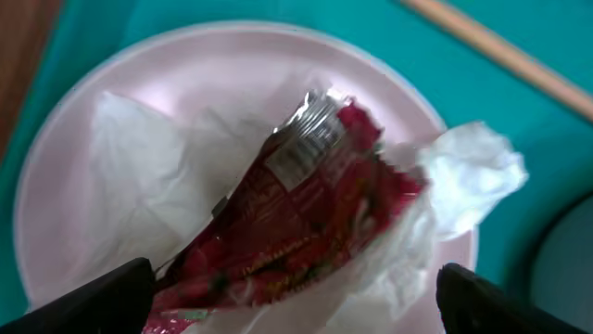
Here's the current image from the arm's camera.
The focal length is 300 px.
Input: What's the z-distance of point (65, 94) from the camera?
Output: 5.0 inches
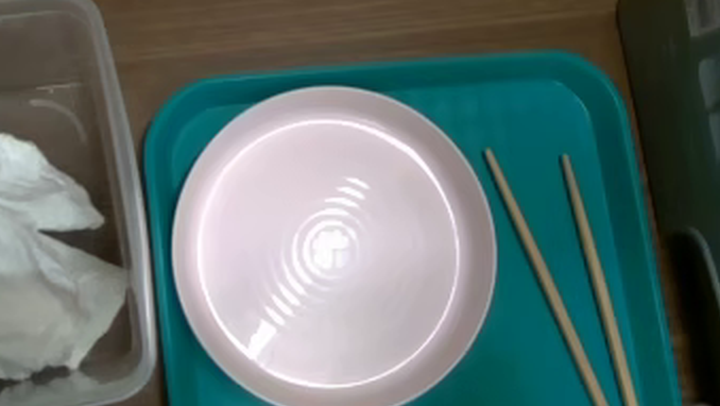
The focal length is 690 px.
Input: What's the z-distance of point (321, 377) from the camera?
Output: 15.3 inches
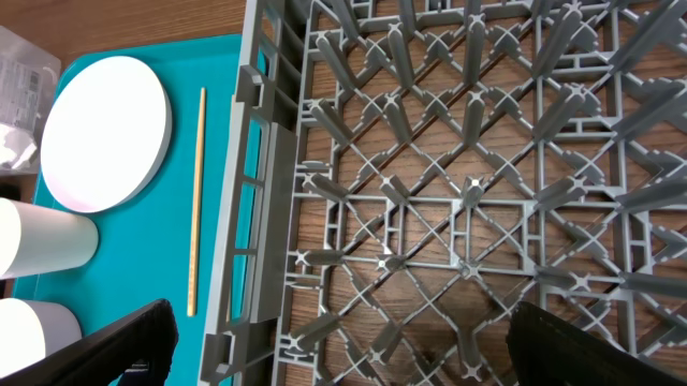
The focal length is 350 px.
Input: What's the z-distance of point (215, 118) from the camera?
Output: 14.9 inches
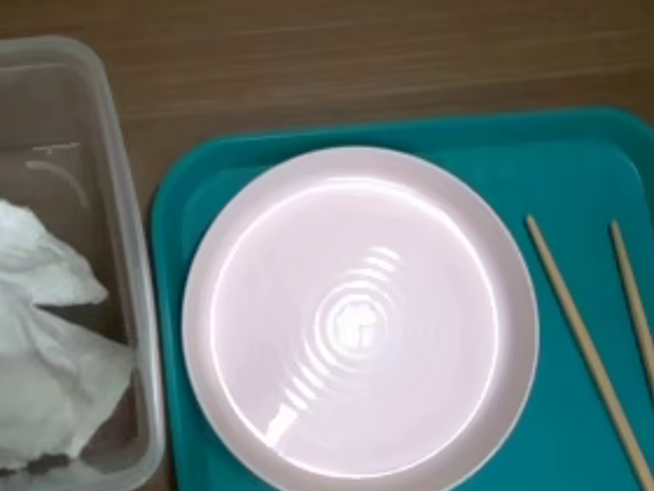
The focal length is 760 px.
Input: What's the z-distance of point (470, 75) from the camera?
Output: 18.1 inches
